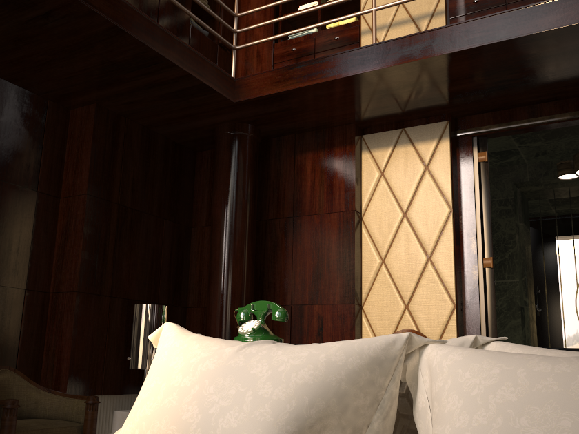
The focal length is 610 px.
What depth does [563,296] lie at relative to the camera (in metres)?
5.15

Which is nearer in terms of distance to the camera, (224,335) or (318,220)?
(224,335)

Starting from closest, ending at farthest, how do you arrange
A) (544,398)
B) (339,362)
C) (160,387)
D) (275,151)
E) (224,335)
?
(544,398), (339,362), (160,387), (224,335), (275,151)

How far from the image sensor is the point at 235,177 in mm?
4104

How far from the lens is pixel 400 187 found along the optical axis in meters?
3.99

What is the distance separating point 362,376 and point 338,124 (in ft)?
11.3

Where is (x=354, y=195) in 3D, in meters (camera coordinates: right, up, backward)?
(0.43, 0.14, -4.04)

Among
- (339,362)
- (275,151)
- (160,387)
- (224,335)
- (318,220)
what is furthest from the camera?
(275,151)

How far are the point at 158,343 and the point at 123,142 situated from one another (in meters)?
3.18

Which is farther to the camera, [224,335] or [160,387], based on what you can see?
[224,335]

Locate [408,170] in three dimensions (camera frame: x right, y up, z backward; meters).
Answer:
(0.77, 0.30, -3.99)

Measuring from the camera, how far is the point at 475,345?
1.27 metres

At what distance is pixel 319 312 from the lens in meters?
3.98

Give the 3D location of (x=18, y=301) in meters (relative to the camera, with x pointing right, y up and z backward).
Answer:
(-1.59, -0.50, -3.54)

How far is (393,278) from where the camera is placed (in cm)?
388

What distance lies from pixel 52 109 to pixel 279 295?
1924 millimetres

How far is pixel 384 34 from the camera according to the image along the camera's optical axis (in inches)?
169

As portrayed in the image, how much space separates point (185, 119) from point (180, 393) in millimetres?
3412

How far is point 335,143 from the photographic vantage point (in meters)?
4.20

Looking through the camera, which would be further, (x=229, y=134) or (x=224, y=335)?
(x=229, y=134)

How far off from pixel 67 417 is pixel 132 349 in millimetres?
1550

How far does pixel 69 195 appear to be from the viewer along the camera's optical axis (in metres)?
3.84

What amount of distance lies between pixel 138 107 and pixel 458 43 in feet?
6.63
